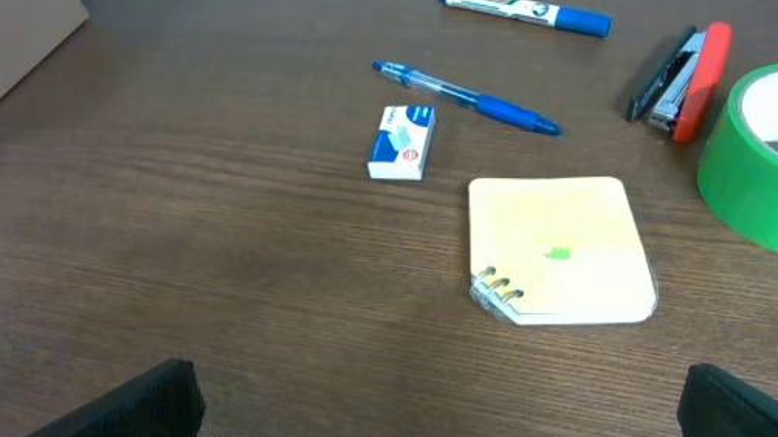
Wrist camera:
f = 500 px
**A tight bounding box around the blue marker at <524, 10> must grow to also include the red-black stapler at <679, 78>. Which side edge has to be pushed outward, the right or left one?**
Right.

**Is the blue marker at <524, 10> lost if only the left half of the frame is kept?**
Yes.

